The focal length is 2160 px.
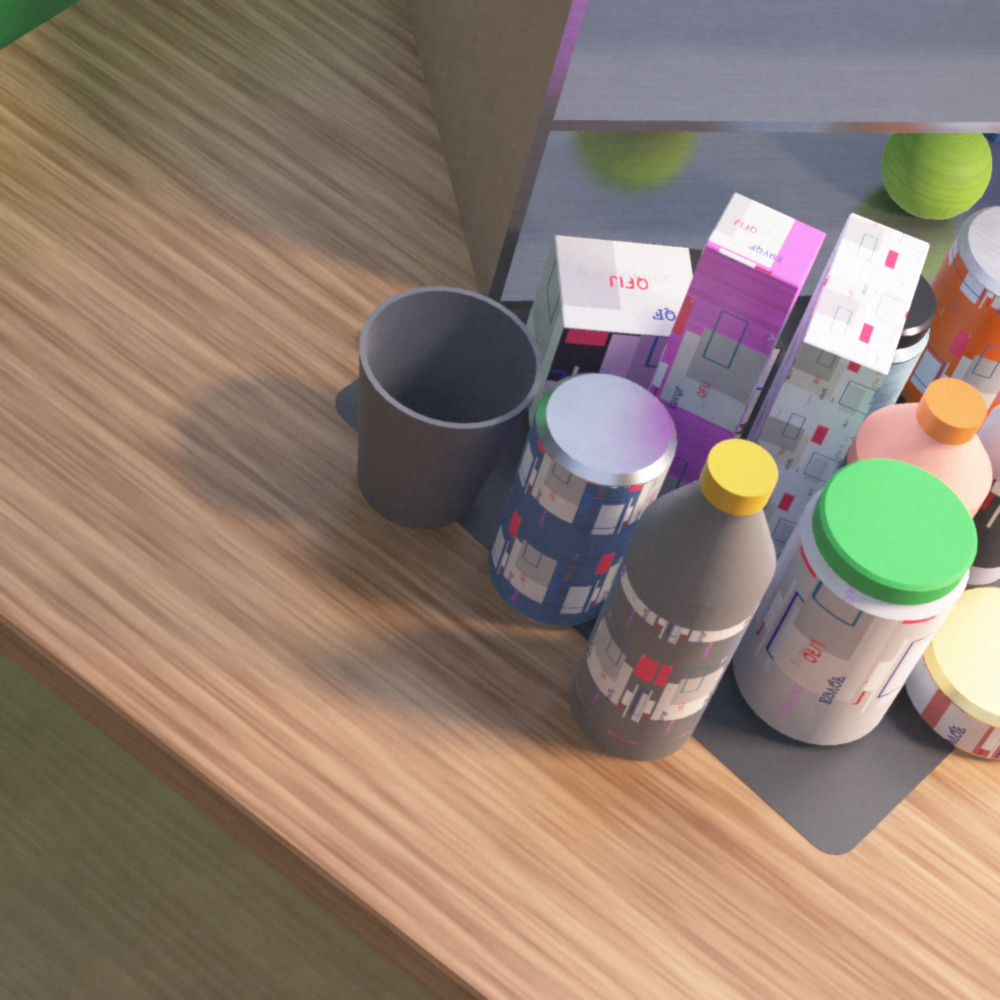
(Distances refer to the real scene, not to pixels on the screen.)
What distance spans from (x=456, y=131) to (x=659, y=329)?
0.210m

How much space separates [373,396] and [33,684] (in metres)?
0.852

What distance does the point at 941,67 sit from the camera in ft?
3.777

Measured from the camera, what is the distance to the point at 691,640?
937 mm

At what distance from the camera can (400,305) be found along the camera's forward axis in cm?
103.8

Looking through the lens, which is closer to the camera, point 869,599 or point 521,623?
point 869,599

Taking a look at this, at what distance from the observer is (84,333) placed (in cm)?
110.9

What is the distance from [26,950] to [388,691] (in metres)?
0.729

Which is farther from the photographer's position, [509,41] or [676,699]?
[509,41]

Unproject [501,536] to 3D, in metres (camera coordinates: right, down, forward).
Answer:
(0.001, 0.018, 1.037)

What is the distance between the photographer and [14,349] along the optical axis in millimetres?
1094

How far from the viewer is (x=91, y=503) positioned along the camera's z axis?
3.433 ft

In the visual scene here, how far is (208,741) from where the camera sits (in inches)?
38.58

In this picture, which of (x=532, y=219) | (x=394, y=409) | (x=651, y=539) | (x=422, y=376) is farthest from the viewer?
(x=532, y=219)

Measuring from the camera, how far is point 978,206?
4.246 ft

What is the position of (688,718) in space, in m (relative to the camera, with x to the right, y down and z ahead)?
(0.087, 0.101, 0.997)

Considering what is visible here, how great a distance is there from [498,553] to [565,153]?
0.309 metres
